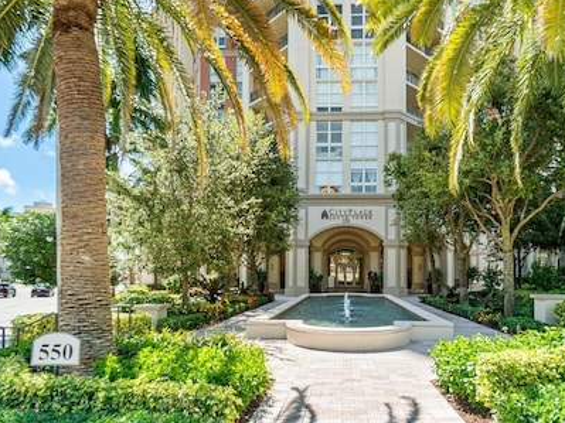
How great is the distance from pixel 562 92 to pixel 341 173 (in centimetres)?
1830

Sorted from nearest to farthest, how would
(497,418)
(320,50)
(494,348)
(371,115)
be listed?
1. (497,418)
2. (494,348)
3. (320,50)
4. (371,115)

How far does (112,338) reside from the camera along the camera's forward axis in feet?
22.7

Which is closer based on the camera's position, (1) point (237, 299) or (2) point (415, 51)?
(1) point (237, 299)

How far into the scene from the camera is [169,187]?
14187mm

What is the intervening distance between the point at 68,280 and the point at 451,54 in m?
7.10

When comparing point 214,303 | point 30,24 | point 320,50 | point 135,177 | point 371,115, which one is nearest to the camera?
point 320,50

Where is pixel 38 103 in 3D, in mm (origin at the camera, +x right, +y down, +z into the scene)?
(-5785, -2566, 11643)

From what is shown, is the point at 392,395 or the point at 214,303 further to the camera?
the point at 214,303

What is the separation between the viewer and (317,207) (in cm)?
2900

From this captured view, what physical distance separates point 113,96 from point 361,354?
1373 cm

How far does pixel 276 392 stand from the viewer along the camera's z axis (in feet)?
25.1

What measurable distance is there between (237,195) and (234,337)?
914 cm

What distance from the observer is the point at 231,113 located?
1726 cm

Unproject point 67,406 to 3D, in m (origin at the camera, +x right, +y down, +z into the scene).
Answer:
(-2.38, 2.20, 5.25)

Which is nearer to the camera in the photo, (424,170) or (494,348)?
(494,348)

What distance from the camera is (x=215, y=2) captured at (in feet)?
26.9

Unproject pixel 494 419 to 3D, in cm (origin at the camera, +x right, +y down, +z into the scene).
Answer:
(257, 252, 505)

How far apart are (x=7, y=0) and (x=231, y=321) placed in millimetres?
11424

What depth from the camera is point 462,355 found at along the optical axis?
6803mm

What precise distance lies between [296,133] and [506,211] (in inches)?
670

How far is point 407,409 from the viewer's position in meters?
6.50

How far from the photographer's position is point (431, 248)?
23835 millimetres
